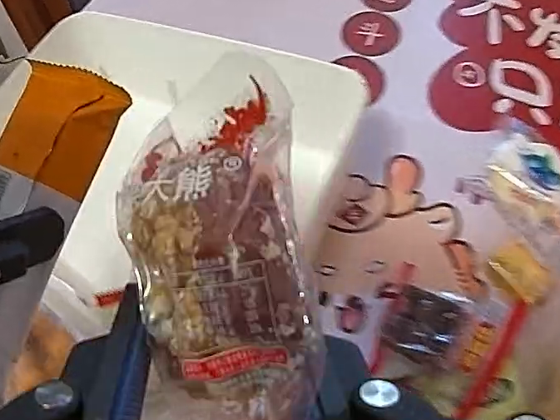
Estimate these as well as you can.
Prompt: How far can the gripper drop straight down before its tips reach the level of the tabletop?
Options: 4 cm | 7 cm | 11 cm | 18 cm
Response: 18 cm

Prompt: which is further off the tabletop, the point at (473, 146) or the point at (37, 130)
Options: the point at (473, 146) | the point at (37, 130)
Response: the point at (37, 130)

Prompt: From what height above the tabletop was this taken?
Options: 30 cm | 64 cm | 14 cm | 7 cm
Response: 30 cm

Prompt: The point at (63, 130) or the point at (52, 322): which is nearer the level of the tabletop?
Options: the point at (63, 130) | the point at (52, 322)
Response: the point at (52, 322)

